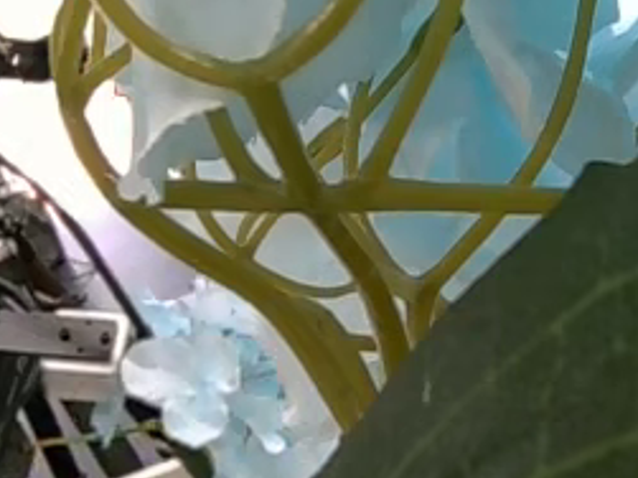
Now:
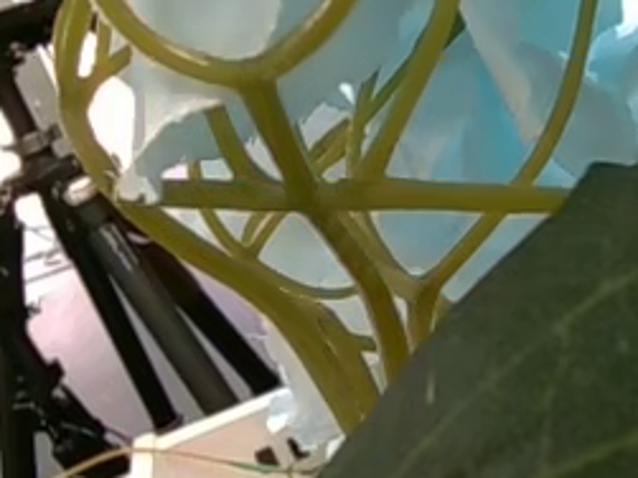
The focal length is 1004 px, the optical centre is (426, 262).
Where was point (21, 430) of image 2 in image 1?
out of view
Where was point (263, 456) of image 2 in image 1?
out of view
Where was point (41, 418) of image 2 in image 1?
out of view
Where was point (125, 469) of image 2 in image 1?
out of view
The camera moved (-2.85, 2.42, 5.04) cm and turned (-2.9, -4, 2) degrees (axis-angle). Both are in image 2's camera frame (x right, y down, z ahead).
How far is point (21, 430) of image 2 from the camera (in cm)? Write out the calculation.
Same point in image 1: out of view, so can't triangulate
Depth by eye ≈ 108.5 cm
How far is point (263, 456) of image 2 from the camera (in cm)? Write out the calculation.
Same point in image 1: out of view, so can't triangulate
Depth by eye ≈ 72.8 cm
